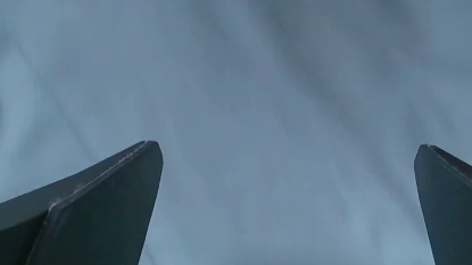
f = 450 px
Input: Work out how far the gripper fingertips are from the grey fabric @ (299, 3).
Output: 69 mm
